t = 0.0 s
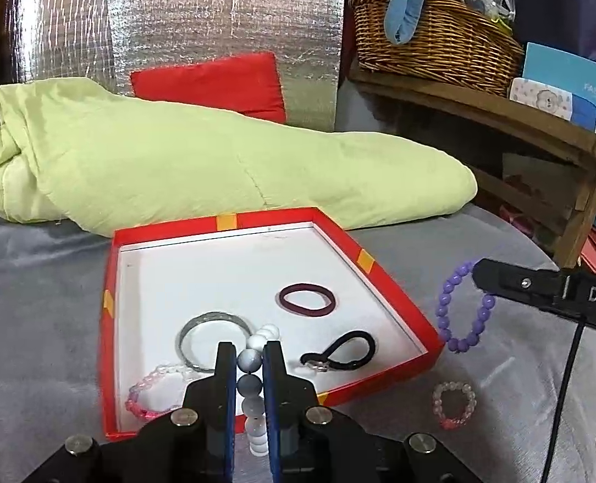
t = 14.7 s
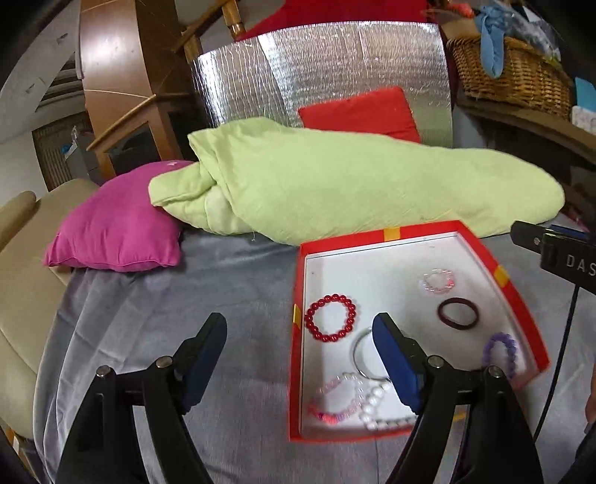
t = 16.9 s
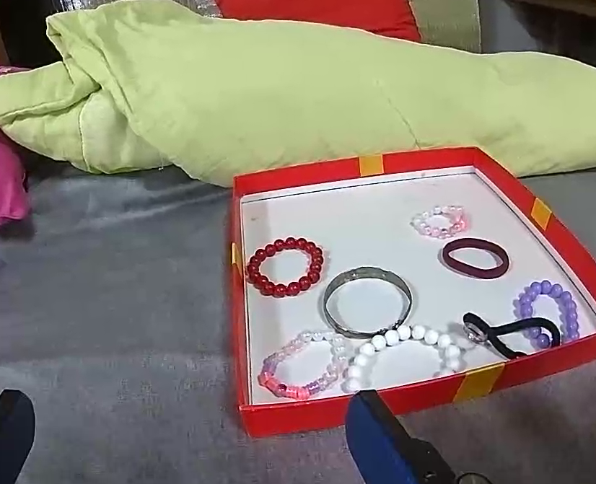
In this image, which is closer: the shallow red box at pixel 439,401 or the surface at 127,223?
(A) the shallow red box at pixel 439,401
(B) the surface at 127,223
(A)

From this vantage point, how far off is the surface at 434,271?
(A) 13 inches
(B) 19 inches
(A)

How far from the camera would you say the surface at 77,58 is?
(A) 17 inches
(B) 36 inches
(A)

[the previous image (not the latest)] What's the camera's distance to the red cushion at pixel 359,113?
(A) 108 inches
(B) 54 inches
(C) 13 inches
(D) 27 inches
(D)

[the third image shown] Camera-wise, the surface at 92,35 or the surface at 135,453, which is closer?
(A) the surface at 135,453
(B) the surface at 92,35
(A)

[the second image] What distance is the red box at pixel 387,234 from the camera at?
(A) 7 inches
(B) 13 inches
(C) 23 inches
(B)

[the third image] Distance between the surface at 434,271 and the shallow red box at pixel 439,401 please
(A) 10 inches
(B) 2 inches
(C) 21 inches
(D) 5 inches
(D)

